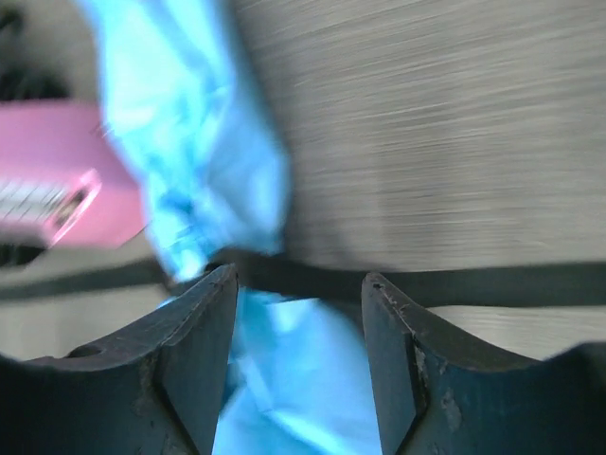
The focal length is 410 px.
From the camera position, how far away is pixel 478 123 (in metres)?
0.24

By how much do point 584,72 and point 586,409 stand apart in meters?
0.24

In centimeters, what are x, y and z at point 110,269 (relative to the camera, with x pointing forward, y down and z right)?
(41.1, 4.2, -19.4)

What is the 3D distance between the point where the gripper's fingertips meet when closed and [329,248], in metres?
0.15

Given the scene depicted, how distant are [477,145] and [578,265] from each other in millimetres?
88

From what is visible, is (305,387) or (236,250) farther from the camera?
(236,250)

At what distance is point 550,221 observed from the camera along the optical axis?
0.753 ft

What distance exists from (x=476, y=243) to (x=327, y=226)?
0.10m

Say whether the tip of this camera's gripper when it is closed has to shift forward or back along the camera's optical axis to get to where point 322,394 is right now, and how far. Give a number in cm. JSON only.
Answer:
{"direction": "forward", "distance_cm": 6.6}

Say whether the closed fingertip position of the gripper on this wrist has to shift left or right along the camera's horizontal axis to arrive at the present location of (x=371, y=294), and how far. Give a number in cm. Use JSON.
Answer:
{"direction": "right", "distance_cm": 2.3}

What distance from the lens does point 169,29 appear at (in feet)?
0.81

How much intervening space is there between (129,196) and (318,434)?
0.24 m

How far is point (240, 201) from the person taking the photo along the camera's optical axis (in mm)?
262

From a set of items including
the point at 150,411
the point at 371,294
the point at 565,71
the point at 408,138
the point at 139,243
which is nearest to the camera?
the point at 150,411

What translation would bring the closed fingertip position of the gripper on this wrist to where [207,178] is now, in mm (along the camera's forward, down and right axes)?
(101, -47, -56)

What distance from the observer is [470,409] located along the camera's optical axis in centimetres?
5.4

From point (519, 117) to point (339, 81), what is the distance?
0.12m

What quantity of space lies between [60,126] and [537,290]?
0.36 m

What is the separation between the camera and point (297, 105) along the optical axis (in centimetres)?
29.9

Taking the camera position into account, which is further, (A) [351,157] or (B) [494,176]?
(A) [351,157]

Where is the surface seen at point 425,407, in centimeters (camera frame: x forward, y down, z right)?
(6.9, 3.1, 2.1)

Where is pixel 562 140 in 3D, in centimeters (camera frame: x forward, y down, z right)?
(22.4, -4.8, 14.4)

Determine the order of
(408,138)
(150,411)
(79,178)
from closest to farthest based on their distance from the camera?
(150,411) → (408,138) → (79,178)

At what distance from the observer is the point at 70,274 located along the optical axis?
443 mm

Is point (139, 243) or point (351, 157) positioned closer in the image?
point (351, 157)

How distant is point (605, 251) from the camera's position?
219 mm

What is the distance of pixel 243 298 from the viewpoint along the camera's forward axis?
9.72 inches
